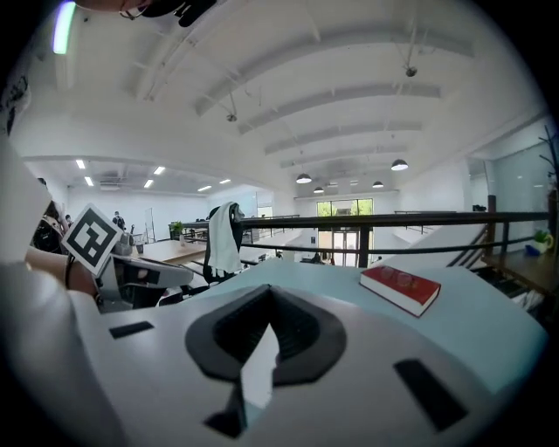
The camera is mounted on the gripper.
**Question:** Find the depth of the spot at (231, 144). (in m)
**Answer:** 3.43

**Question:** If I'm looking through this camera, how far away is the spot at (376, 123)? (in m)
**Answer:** 2.92

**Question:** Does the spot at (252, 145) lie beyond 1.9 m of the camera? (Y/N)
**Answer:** Y

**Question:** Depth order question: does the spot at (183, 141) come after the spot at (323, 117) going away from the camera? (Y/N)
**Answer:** N

